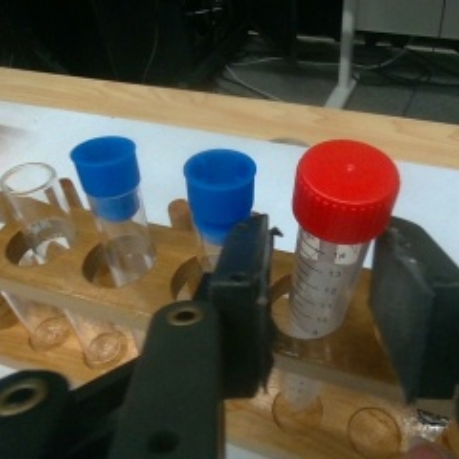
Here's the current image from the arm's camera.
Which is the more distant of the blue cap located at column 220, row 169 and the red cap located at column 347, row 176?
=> Farther: the blue cap
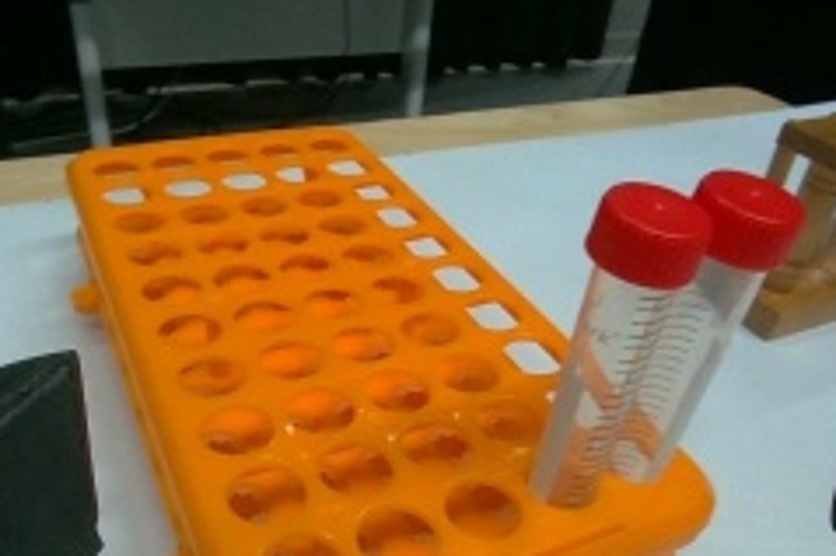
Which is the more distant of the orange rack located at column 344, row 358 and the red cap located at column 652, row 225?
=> Farther: the orange rack
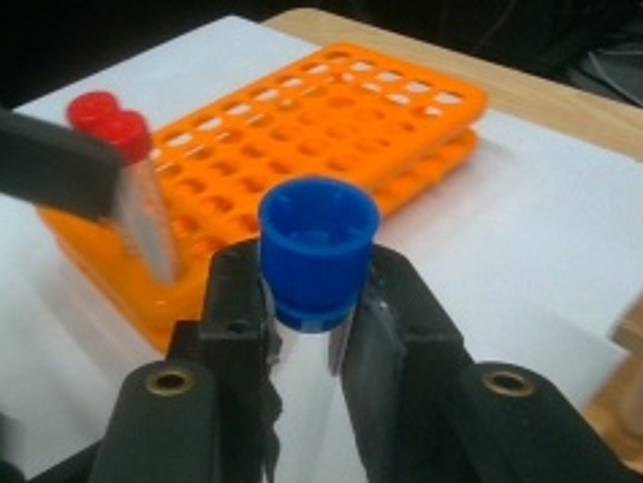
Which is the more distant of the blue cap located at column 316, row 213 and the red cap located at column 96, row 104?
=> Farther: the red cap
